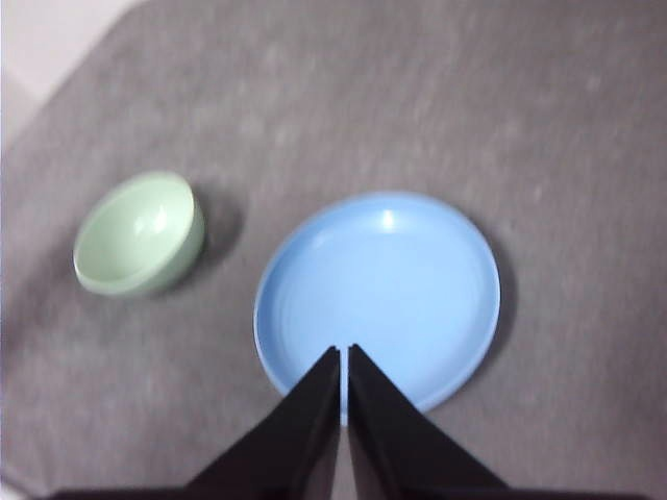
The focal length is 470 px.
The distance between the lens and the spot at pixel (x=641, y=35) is 0.456 metres.
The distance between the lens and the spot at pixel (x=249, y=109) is 0.598 metres.
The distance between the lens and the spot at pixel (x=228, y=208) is 0.516 metres.
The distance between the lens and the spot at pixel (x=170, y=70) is 0.719 metres.
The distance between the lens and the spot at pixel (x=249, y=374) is 0.398 metres.
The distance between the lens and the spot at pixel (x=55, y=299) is 0.530 metres.
